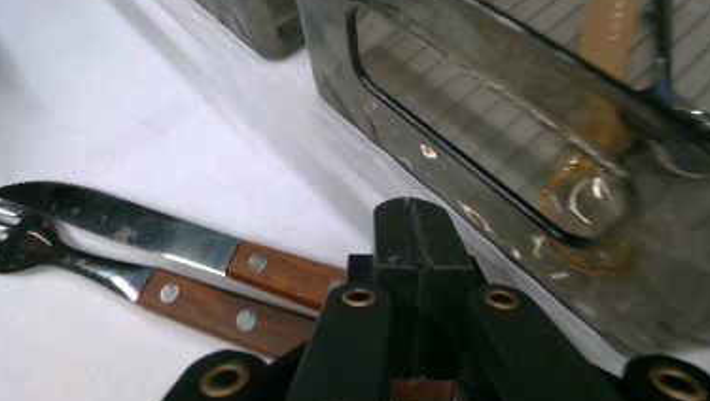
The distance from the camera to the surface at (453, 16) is 8.0 cm.
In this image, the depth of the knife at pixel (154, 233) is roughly 14.1 cm.
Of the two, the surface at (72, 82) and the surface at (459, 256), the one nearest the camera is the surface at (459, 256).
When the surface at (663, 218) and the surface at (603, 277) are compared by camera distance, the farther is the surface at (603, 277).
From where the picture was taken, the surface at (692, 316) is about 8.5 cm away.
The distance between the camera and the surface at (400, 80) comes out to 17.0 cm.
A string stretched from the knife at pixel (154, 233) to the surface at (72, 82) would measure 10.0 cm.
